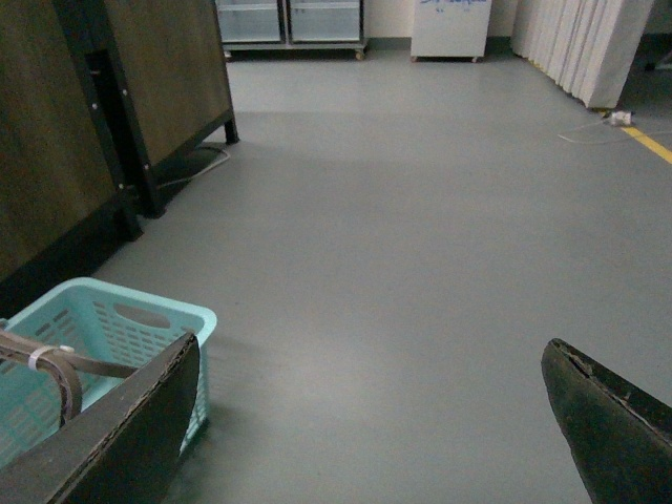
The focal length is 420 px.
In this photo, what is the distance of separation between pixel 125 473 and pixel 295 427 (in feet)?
2.05

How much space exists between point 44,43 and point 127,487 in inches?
40.07

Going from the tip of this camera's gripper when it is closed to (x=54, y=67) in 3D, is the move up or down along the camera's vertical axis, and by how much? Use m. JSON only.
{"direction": "up", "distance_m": 0.401}

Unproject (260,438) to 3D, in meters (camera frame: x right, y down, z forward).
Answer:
(-0.115, 0.278, 0.638)

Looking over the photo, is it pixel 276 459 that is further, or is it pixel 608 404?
pixel 276 459

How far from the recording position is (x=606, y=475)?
0.262ft

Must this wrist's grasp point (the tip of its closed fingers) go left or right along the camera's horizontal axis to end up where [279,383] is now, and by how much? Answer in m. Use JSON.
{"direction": "left", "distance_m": 0.104}

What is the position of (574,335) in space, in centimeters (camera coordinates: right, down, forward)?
(45.6, 15.0, 79.1)

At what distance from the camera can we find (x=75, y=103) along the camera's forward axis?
878 millimetres

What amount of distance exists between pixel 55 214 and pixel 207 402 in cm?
52.1

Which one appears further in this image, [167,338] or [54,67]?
[54,67]

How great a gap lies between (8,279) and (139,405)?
90.1cm

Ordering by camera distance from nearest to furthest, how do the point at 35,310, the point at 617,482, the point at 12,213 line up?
the point at 617,482 → the point at 35,310 → the point at 12,213

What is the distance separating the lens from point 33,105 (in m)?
0.79

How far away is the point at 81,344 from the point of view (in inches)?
25.56

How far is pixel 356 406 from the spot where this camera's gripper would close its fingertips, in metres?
0.62

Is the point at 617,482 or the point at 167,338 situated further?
the point at 167,338

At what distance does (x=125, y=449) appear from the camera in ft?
0.23

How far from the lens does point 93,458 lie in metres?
0.06

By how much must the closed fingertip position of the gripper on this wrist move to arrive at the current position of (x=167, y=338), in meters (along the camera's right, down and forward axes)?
(-0.248, 0.094, 0.494)

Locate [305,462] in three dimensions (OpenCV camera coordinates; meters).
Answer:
(-0.045, 0.300, 0.606)

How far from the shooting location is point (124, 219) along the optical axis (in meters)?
1.09

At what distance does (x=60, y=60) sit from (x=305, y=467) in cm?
90.4

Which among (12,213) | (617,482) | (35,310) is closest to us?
(617,482)

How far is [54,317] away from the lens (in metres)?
0.60

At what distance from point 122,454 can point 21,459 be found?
0.01 metres

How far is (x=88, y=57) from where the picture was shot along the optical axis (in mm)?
946
